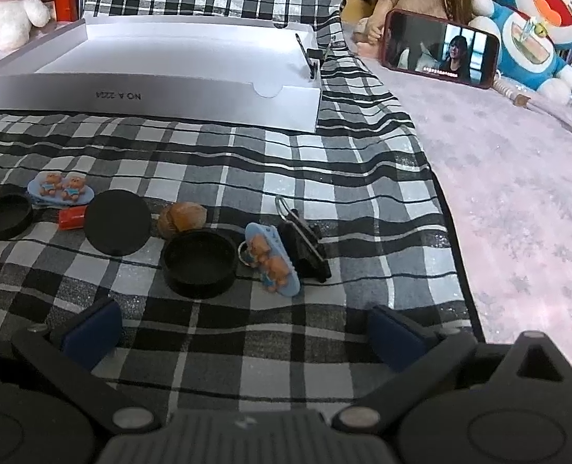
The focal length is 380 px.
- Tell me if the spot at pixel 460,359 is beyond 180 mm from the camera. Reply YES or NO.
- NO
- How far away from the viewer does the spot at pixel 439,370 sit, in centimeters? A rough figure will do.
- It's 7 cm away.
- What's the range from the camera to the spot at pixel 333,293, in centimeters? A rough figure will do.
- Approximately 17 cm.
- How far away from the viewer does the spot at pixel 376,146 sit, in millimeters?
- 266 mm or so.
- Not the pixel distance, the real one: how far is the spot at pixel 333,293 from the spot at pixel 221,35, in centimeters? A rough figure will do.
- It comes to 39 cm.
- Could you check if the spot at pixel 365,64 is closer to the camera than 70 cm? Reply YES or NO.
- YES
